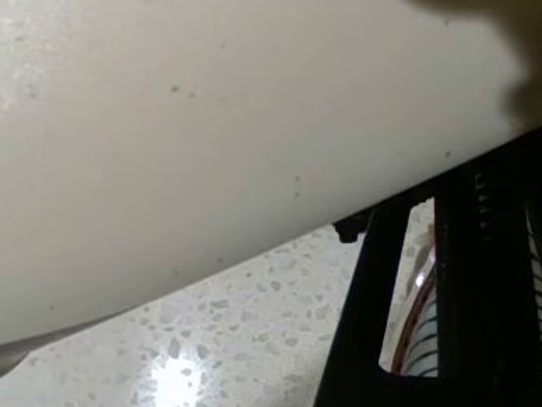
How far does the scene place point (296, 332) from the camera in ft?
0.82

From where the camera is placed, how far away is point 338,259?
24.2 cm

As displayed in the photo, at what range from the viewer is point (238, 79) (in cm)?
5.6

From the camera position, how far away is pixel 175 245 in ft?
0.21

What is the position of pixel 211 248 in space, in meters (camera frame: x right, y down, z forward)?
(-0.004, 0.003, 0.066)

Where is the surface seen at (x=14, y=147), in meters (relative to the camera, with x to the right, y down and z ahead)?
(-0.016, -0.004, 0.058)

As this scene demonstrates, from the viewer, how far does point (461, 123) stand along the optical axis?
0.203ft

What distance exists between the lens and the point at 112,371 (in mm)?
251

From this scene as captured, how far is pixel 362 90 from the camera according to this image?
58mm

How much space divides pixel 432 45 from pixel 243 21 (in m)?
0.01

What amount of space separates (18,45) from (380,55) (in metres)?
0.02

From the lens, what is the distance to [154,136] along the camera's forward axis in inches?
2.28

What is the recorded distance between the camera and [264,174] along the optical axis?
2.40 inches

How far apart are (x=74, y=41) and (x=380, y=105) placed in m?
0.02

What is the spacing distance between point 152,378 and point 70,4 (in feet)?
0.68

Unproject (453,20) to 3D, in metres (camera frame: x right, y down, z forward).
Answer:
(0.012, -0.012, 0.055)
